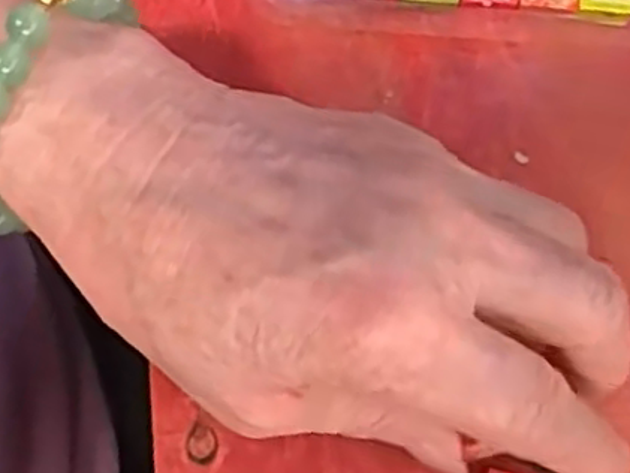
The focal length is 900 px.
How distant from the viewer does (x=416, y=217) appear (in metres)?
0.183

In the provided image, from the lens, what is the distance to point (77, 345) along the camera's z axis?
0.362 meters

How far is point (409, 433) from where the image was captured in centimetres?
22.4

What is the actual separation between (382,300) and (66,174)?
0.237 feet

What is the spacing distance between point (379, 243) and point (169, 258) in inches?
1.68

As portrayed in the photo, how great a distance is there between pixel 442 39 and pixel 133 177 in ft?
0.373

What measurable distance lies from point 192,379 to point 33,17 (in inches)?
3.37

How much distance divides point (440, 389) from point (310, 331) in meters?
0.028

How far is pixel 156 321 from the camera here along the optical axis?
19.0cm

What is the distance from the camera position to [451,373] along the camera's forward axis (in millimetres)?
183

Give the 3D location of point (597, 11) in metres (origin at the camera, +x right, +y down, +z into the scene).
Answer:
(0.082, -0.065, 0.260)

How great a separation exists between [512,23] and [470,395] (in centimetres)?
12.0

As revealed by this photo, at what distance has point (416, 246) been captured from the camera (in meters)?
0.181

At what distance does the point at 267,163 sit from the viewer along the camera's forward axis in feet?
0.627

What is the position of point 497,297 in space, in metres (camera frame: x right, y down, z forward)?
(0.038, 0.012, 0.193)

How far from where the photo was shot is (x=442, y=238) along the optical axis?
0.601 ft

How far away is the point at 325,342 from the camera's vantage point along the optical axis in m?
0.180

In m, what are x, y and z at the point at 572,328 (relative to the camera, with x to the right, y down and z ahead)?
(0.055, 0.019, 0.200)
